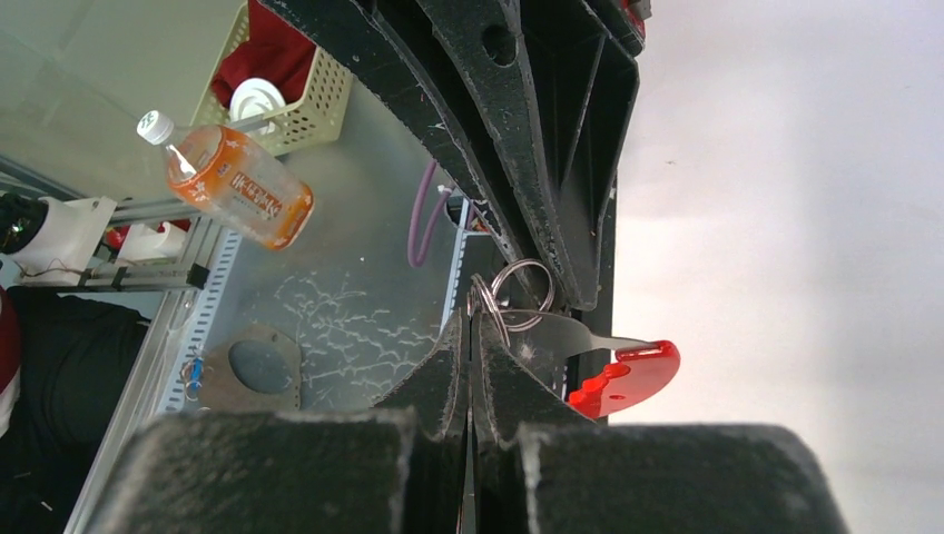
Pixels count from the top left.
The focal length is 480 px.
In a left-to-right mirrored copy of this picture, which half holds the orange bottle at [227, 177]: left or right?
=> Right.
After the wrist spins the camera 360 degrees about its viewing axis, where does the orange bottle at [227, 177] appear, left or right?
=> Left.
